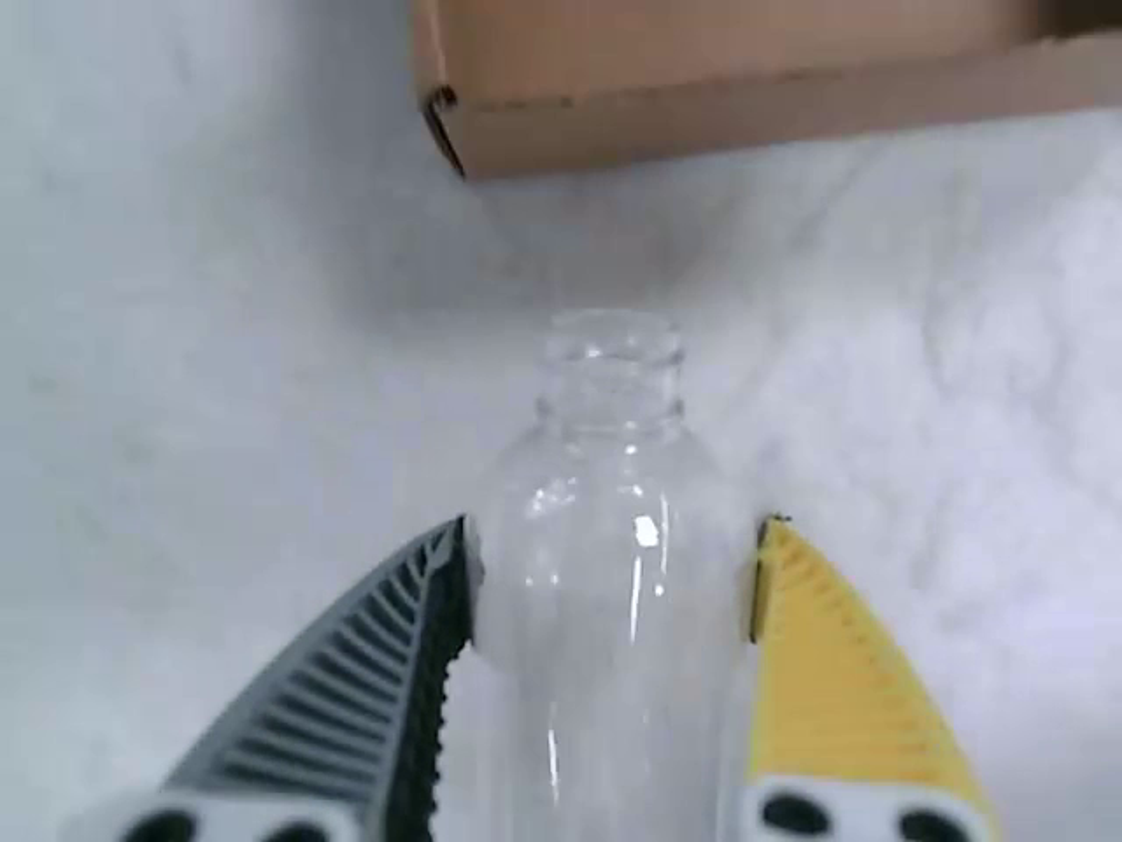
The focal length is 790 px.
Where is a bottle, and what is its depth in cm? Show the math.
Pixel: (614, 653)
Edges: (485, 575), (737, 579)
Apparent size = √((737 − 485)² + (579 − 575)²) = 252 px
Real size ≈ 3.9 cm
Depth = focal length × real size ÷ apparent size = 790 × 3.9 ÷ 252 = 12.2 cm
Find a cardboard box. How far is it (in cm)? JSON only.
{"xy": [1045, 53], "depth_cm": 13.6}
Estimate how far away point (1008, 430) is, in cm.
17.7
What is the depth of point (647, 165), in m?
0.171
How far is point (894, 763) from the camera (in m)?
0.080
